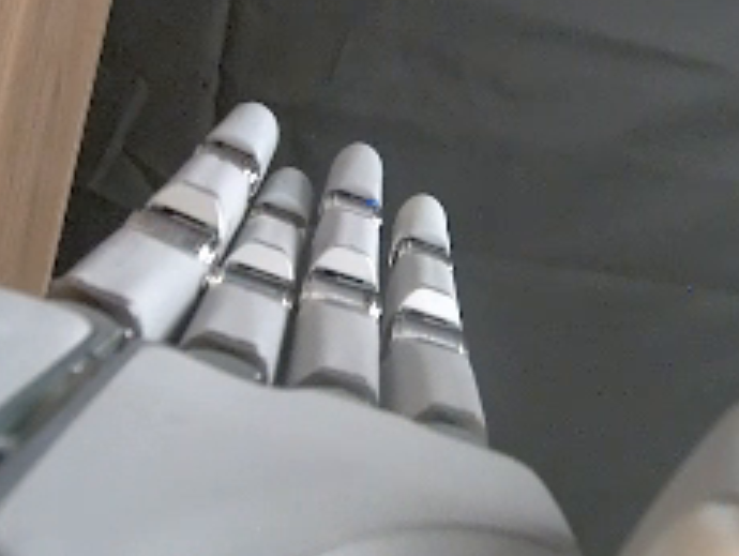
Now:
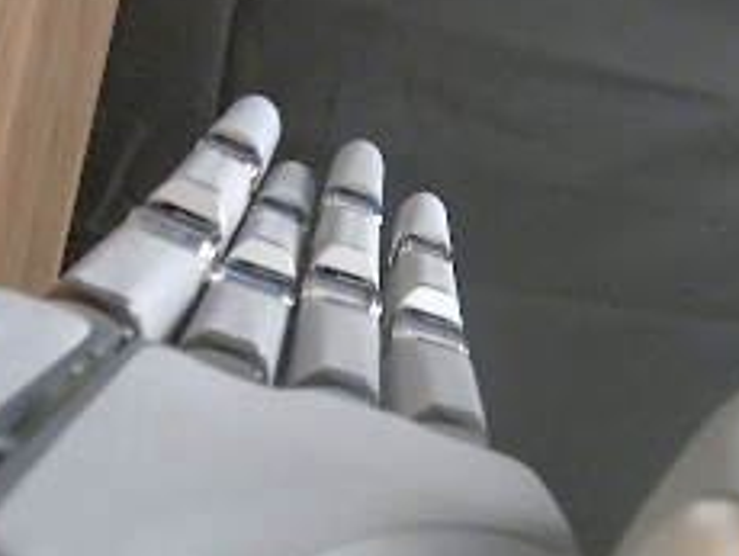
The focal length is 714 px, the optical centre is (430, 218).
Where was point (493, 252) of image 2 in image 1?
[494, 221]
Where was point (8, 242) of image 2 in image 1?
[7, 195]
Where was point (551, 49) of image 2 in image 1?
[554, 16]
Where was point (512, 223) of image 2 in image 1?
[513, 191]
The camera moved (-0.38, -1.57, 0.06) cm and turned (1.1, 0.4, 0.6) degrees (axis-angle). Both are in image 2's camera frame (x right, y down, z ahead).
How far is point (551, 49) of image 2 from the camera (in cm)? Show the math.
In image 1: (554, 16)
Lens distortion: small, but non-square pixels can throw off triangulation
Depth ≈ 63.7 cm
